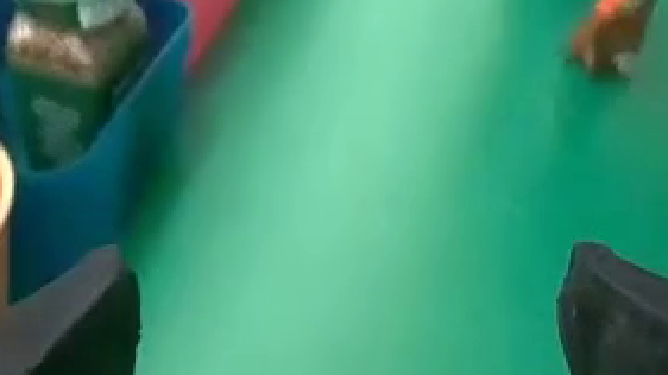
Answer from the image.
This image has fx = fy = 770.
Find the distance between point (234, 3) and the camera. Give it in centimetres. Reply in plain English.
Measured from the camera, point (234, 3) is 45.3 cm away.
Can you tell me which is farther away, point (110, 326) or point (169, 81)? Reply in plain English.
Between point (110, 326) and point (169, 81), the more distant from the lens is point (169, 81).
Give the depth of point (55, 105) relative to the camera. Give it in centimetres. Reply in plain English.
The depth at point (55, 105) is 28.9 cm.
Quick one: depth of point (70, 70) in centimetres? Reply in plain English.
The estimated depth of point (70, 70) from the camera is 27.7 cm.
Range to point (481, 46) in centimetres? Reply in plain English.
From where the picture was taken, point (481, 46) is about 45.6 cm away.
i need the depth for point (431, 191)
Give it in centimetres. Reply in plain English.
Relative to the camera, point (431, 191) sits at a depth of 36.8 cm.
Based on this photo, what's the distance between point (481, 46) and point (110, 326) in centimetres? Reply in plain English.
The distance of point (481, 46) from point (110, 326) is about 39.7 cm.
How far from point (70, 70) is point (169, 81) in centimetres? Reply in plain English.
In the real scene, point (169, 81) and point (70, 70) are separated by 5.9 cm, point to point.
